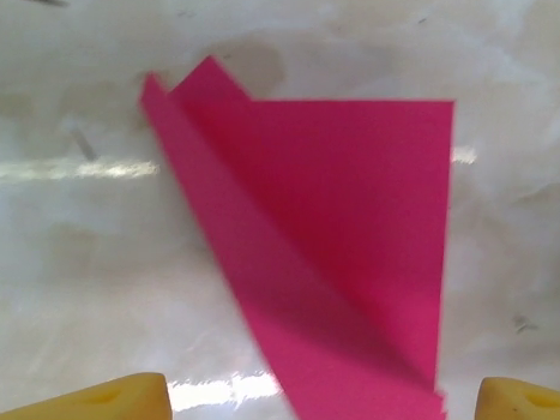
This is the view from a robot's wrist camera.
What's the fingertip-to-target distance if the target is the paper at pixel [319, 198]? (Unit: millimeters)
Around 59 millimeters.
